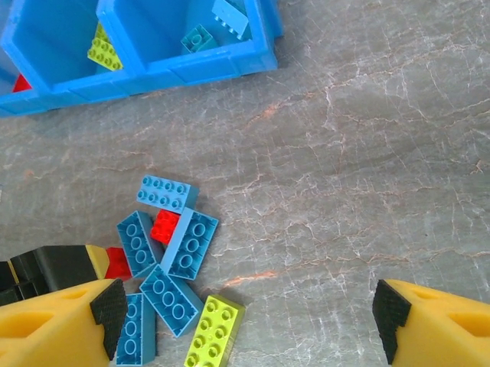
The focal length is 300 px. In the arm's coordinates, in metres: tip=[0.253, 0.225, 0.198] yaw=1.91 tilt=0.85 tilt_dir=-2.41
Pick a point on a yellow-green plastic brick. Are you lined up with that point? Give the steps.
Yellow-green plastic brick: at (210, 351)
Where the gripper would land if it went straight down: (332, 283)
Error right in the picture ~ -0.105 m
Error up in the picture ~ -0.056 m
Picture right, in the arm's axes = (cos(yaw), sin(yaw)) = (cos(1.91), sin(1.91)) = (-0.333, 0.943)
Picture up, in the arm's axes = (-sin(yaw), cos(yaw)) = (-0.943, -0.333)
Move = error right * picture right + error up * picture up = -0.105 * (-0.333, 0.943) + (-0.056) * (-0.943, -0.333) = (0.088, -0.080) m
New position = tip + move = (0.253, 0.225) + (0.088, -0.080) = (0.341, 0.145) m
Distance to move = sqrt(0.088**2 + (-0.080)**2) = 0.119 m
Lined up (within 0.02 m)? 0.119 >= 0.02, so no
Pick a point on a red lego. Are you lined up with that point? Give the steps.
Red lego: at (165, 223)
Where the gripper would land if it went straight down: (332, 283)
Error right in the picture ~ -0.161 m
Error up in the picture ~ 0.058 m
Picture right, in the arm's axes = (cos(yaw), sin(yaw)) = (cos(1.91), sin(1.91)) = (-0.333, 0.943)
Picture up, in the arm's axes = (-sin(yaw), cos(yaw)) = (-0.943, -0.333)
Move = error right * picture right + error up * picture up = -0.161 * (-0.333, 0.943) + 0.058 * (-0.943, -0.333) = (-0.001, -0.171) m
New position = tip + move = (0.253, 0.225) + (-0.001, -0.171) = (0.252, 0.054) m
Distance to move = sqrt((-0.001)**2 + (-0.171)**2) = 0.171 m
Lined up (within 0.02 m)? 0.171 >= 0.02, so no
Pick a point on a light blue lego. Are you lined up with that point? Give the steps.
Light blue lego: at (174, 301)
Where the gripper would land if it went straight down: (332, 283)
Error right in the picture ~ -0.142 m
Error up in the picture ~ -0.017 m
Picture right, in the arm's axes = (cos(yaw), sin(yaw)) = (cos(1.91), sin(1.91)) = (-0.333, 0.943)
Picture up, in the arm's axes = (-sin(yaw), cos(yaw)) = (-0.943, -0.333)
Move = error right * picture right + error up * picture up = -0.142 * (-0.333, 0.943) + (-0.017) * (-0.943, -0.333) = (0.063, -0.128) m
New position = tip + move = (0.253, 0.225) + (0.063, -0.128) = (0.316, 0.097) m
Distance to move = sqrt(0.063**2 + (-0.128)**2) = 0.143 m
Lined up (within 0.02 m)? 0.143 >= 0.02, so no
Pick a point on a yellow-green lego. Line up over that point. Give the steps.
Yellow-green lego: at (102, 53)
Where the gripper would land if it went straight down: (332, 283)
Error right in the picture ~ -0.287 m
Error up in the picture ~ 0.306 m
Picture right, in the arm's axes = (cos(yaw), sin(yaw)) = (cos(1.91), sin(1.91)) = (-0.333, 0.943)
Picture up, in the arm's axes = (-sin(yaw), cos(yaw)) = (-0.943, -0.333)
Move = error right * picture right + error up * picture up = -0.287 * (-0.333, 0.943) + 0.306 * (-0.943, -0.333) = (-0.193, -0.373) m
New position = tip + move = (0.253, 0.225) + (-0.193, -0.373) = (0.060, -0.148) m
Distance to move = sqrt((-0.193)**2 + (-0.373)**2) = 0.420 m
Lined up already (within 0.02 m)? 0.420 >= 0.02, so no
